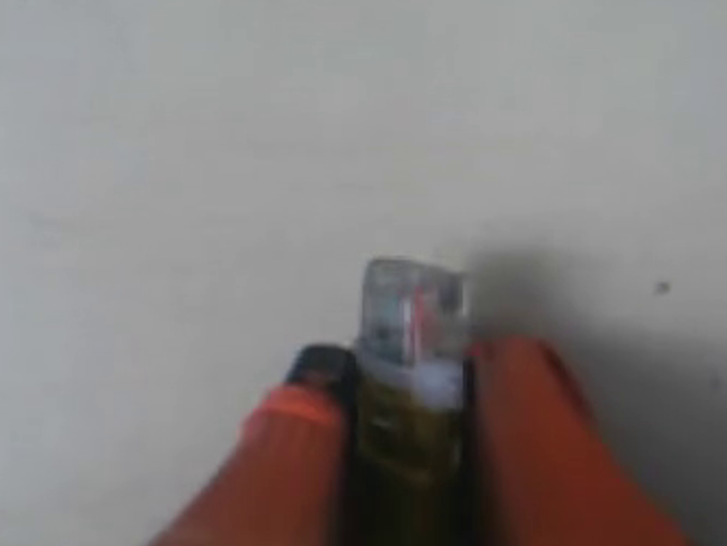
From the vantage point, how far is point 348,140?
0.125m

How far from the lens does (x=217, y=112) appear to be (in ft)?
0.416

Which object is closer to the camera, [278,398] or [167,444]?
[278,398]

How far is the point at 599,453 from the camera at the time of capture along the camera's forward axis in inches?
3.71

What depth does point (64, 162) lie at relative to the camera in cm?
13.0

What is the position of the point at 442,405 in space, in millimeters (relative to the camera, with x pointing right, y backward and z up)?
(8, -105, -12)

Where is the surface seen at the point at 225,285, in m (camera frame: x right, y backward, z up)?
(-0.016, -0.127, -0.001)

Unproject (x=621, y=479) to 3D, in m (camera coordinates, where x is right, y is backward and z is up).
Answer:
(0.021, -0.090, -0.017)

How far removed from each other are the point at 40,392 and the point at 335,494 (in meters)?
0.053

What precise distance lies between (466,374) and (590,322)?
20mm

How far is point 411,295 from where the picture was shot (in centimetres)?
10.8

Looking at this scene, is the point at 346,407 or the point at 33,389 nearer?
the point at 346,407

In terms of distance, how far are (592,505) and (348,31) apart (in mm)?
63

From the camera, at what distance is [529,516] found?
8.5cm

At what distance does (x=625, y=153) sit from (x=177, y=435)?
61mm

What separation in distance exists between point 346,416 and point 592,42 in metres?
0.052

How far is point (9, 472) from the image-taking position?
13.2 centimetres

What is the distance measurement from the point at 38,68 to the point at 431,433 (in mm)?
65

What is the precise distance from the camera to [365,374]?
10.8 centimetres

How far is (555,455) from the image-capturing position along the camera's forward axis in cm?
9.3

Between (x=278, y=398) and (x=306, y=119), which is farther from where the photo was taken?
(x=306, y=119)
